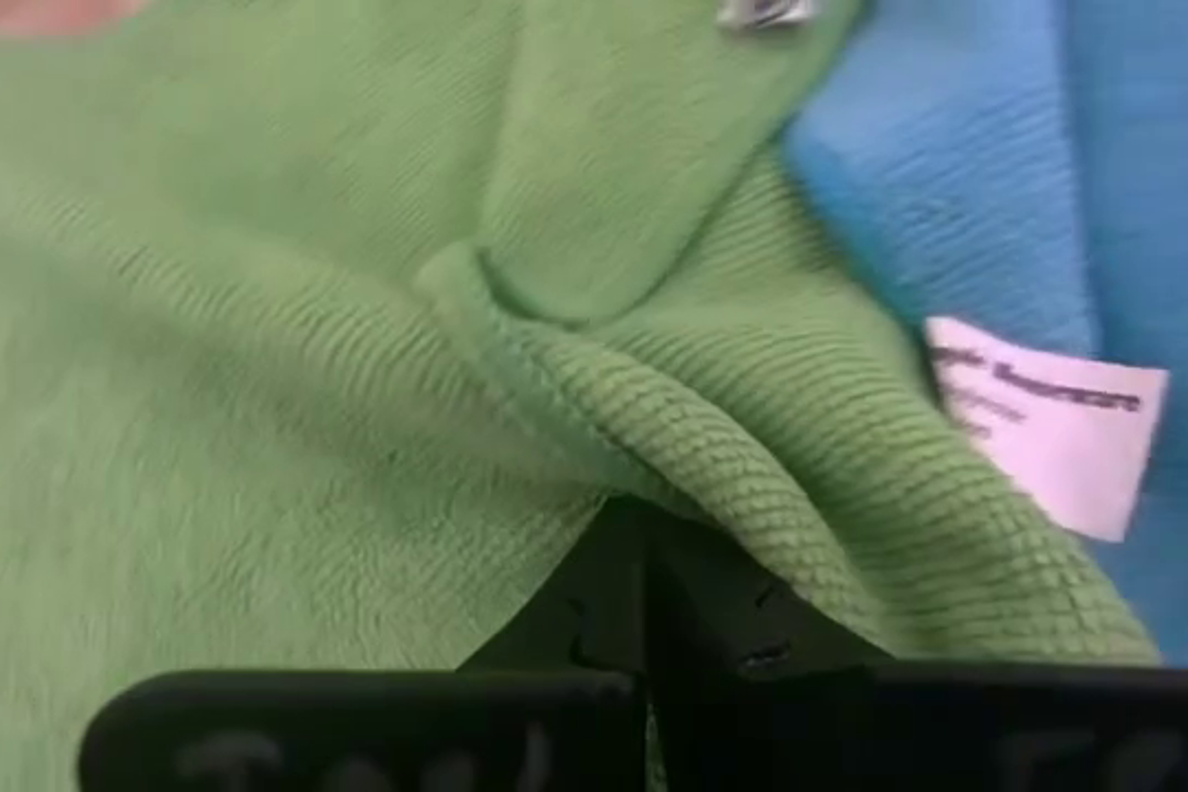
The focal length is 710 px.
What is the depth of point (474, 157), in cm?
12.8
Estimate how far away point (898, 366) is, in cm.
9.7
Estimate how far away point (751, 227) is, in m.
0.111
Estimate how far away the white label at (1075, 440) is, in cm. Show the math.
True size ≈ 2.6 cm
Endpoints: (950, 409), (1146, 459)
Size in pixels = √((1146 - 950)² + (459 - 409)²) = 202 px
Distance from the camera = focal length × true size / size in pixels = 710 × 2.6 / 202 = 9.1 cm
